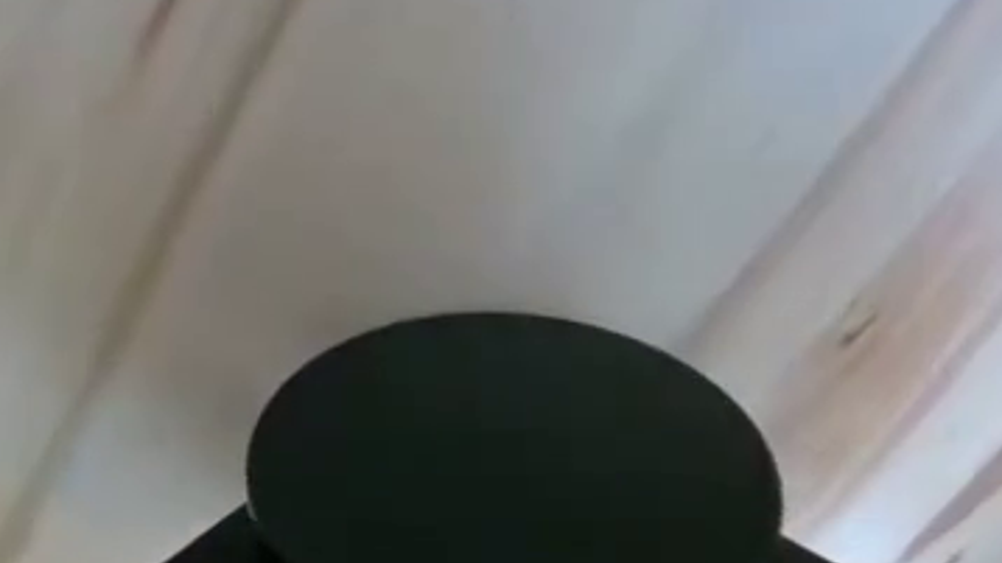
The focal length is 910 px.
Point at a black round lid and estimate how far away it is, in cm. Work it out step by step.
Pixel: (519, 502)
Opposite edges: (253, 515), (779, 515)
Span in the image = 779 − 253 = 526 px
Actual span ≈ 4.7 cm
Depth = focal length × actual span / span in the image = 910 × 4.7 / 526 = 8.1 cm
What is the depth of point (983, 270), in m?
0.12
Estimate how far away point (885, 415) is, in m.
0.13
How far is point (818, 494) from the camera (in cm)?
13.4
